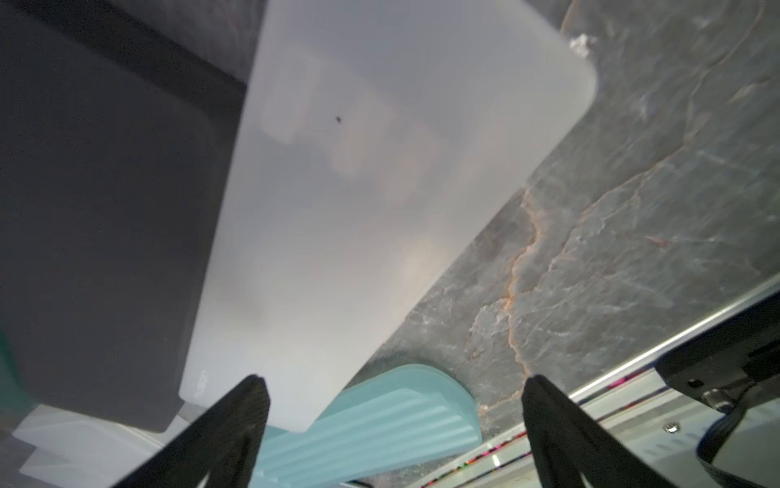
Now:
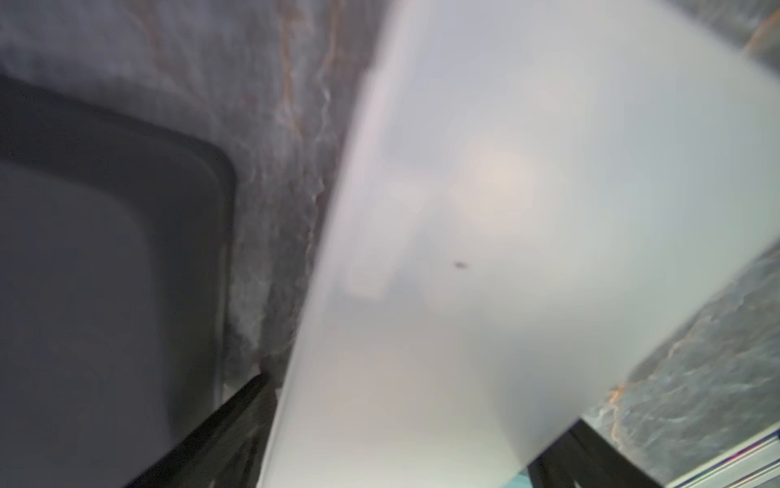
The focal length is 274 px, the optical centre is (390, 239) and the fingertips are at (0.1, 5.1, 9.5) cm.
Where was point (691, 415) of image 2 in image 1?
[573, 331]
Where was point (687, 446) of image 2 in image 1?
[573, 361]
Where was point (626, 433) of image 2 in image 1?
[521, 341]
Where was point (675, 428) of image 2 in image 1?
[561, 342]
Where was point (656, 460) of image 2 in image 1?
[548, 372]
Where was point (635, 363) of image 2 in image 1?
[520, 273]
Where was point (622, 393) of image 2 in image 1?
[514, 302]
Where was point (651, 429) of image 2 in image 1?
[541, 340]
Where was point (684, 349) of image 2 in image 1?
[561, 266]
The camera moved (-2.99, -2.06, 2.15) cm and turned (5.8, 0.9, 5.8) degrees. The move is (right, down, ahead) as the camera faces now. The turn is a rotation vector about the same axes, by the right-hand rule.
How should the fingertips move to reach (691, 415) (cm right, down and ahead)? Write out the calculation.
Same point in image 1: (573, 331)
Lens distortion: small
Corrected for the turn = (573, 331) rotated by (-5.8, -0.9, -5.8) degrees = (583, 342)
Disparity in x = 583 - 691 = -108 px
Pixels from centre = 583 - 390 = 193 px
Depth = (focal length * move right - pixels from centre * move ahead) / disparity = (274 * (-2.99) - 193 * 2.15) / (-108) = (-819.26 - 414.95) / (-108) = -1234.21 / (-108) = 11.4 cm
Right of the camera ≈ 12.6 cm
Down from the camera ≈ 6.9 cm
Offset = (right, down, depth) - fingertips = (12.6, 6.9, 11.4) - (0.1, 5.1, 9.5) = (12.5, 1.8, 1.9) cm
Is that point where the fingertips would close? no
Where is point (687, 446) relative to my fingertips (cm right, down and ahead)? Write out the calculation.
Same point in image 1: (573, 361)
Lens distortion: small
Corrected for the turn = (573, 361) rotated by (-5.8, -0.9, -5.8) degrees = (589, 374)
Disparity in x = 589 - 687 = -98 px
Pixels from centre = 589 - 390 = 199 px
Depth = (focal length * move right - pixels from centre * move ahead) / disparity = (274 * (-2.99) - 199 * 2.15) / (-98) = (-819.26 - 427.85) / (-98) = -1247.11 / (-98) = 12.7 cm
Right of the camera ≈ 13.8 cm
Down from the camera ≈ 9.0 cm
Offset = (right, down, depth) - fingertips = (13.8, 9.0, 12.7) - (0.1, 5.1, 9.5) = (13.7, 3.9, 3.2) cm
Is that point where the fingertips would close? no
